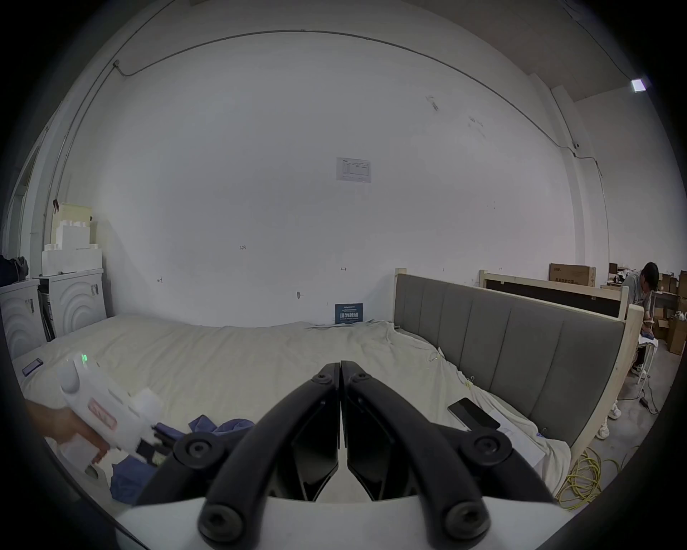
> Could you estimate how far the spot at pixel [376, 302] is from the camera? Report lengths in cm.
129.4
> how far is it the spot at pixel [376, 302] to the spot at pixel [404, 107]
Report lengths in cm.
151.9
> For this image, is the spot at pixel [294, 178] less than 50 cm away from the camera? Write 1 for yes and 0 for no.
0
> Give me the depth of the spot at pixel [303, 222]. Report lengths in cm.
116.2
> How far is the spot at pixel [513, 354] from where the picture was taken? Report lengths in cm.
38.1
